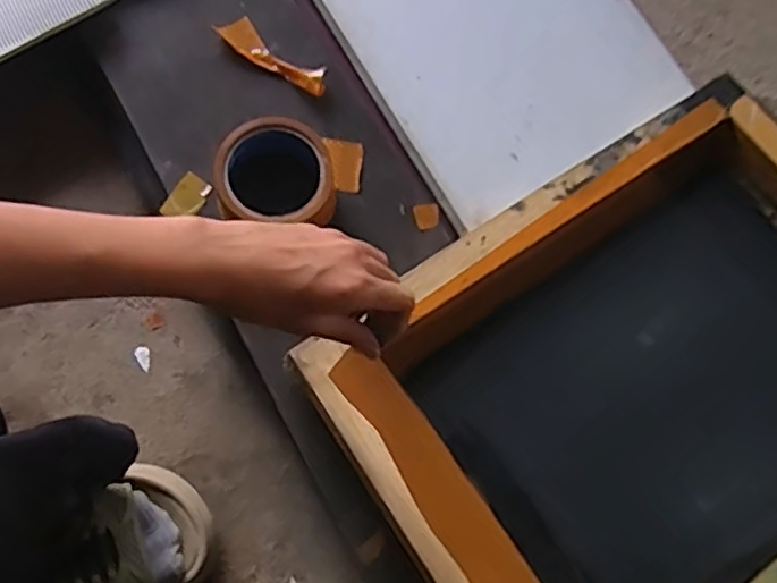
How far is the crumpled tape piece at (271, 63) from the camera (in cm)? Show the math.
Edges: (215, 26), (323, 94)
Actual size: about 11.5 cm
Size in pixels = sqrt((323 - 215)^2 + (94 - 26)^2) = 128 px
Focal length: about 720 px
Depth = focal length * actual size / size in pixels = 720 * 11.5 / 128 = 64.7 cm
